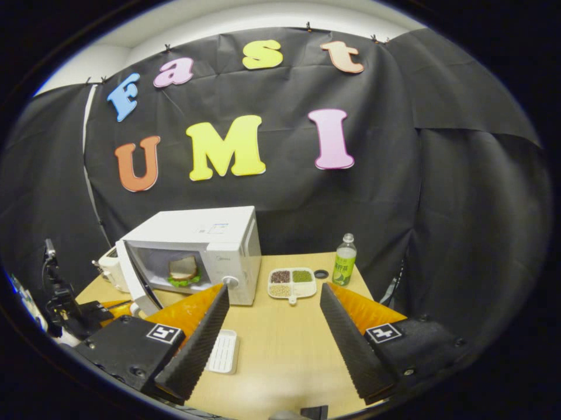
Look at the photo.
Please report how much more distance separates the camera from the spot at pixel (321,225) than from the spot at pixel (256,328).
Roughly 17.5 inches.

please estimate depth for the spot at pixel (329,121)
It's 27.5 inches away.

Please report the distance between the lens and the spot at pixel (116,149).
The depth is 28.1 inches.

Measure the straight-line distance from the spot at pixel (329,121) to the spot at pixel (321,225).
It comes to 21.0 inches.

From the camera, how far is the spot at pixel (417,189)?
Maybe 28.7 inches.

Let me check the distance from the spot at pixel (417,189) to the spot at pixel (116,149).
Roughly 64.1 inches in a straight line.

Length of the straight line joining the spot at pixel (276,182) and the spot at pixel (256,328)?
About 25.1 inches.

How far into the scene is the spot at pixel (276,182), counting from the camera?
That's 31.8 inches.

